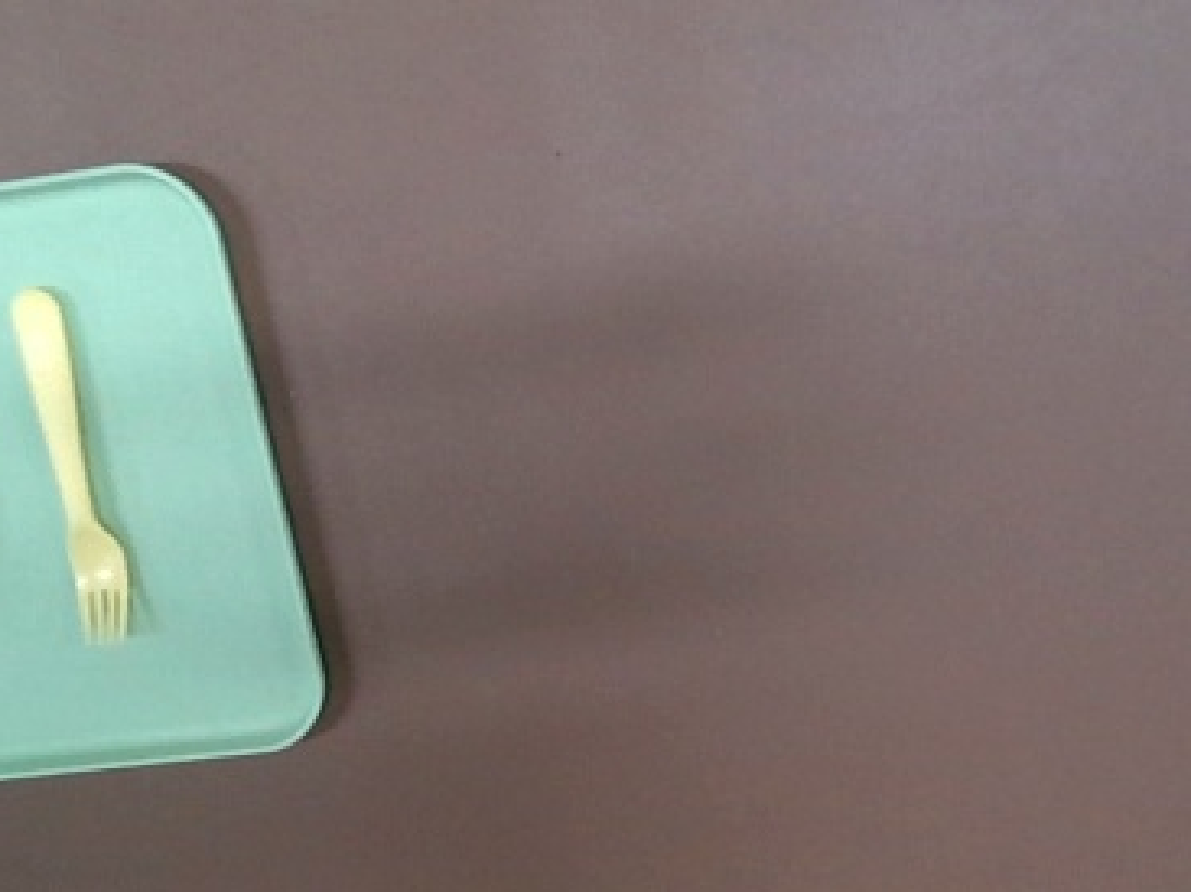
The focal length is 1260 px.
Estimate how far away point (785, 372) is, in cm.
53.2
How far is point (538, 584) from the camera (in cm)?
56.6
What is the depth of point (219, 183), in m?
0.523
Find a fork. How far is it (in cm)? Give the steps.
Position in the image: (43, 333)
Edge pixels: (35, 292), (115, 641)
Apparent size = sqrt((115 - 35)^2 + (641 - 292)^2) = 358 px
True size: about 15.9 cm
Distance from the camera = focal length * true size / apparent size = 1260 * 15.9 / 358 = 56.0 cm
